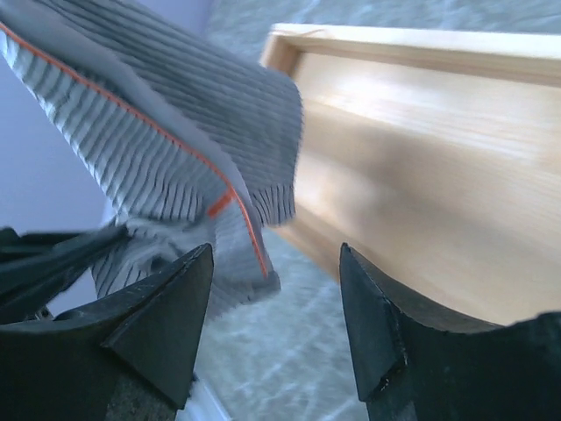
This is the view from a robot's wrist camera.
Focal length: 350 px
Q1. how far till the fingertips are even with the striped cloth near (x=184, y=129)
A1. Still 11.0 cm.

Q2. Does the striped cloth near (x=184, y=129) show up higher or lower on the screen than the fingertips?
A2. The striped cloth near (x=184, y=129) is higher in the picture.

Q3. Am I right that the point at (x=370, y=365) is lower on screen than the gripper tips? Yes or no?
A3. Yes.

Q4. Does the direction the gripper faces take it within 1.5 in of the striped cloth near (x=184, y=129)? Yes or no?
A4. No.

